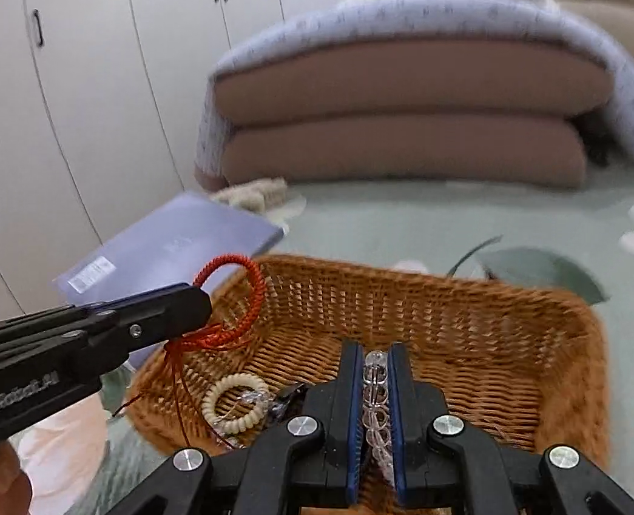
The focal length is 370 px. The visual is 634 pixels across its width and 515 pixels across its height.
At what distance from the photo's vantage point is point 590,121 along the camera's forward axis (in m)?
0.449

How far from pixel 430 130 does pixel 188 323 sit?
0.444 m

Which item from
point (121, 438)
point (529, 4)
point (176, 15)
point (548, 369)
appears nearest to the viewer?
point (548, 369)

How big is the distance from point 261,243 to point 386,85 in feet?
0.900

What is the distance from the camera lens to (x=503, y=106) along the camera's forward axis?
1.424ft

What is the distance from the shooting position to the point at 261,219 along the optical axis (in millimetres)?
489

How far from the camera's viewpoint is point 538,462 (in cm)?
6.1

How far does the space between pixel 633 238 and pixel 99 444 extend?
1.947ft

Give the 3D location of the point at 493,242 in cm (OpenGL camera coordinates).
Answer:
(19.1, 1.7, -37.4)

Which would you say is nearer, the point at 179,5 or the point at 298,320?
the point at 298,320

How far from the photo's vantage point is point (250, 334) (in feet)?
1.020

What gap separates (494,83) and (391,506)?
0.487 meters

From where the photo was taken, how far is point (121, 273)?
1.309 feet

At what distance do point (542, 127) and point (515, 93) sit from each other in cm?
6.1

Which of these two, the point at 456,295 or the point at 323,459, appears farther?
the point at 456,295

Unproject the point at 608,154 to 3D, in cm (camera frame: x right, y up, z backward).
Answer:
(51.4, 19.0, -49.9)

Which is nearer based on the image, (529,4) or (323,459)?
(323,459)

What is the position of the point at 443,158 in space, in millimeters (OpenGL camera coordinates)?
(174, 139, -486)

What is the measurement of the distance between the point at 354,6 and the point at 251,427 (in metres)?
0.537

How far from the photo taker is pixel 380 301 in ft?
0.903

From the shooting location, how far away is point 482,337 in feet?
0.786

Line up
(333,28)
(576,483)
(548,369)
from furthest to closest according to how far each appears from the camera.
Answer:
1. (333,28)
2. (548,369)
3. (576,483)

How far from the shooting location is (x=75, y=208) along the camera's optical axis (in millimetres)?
971
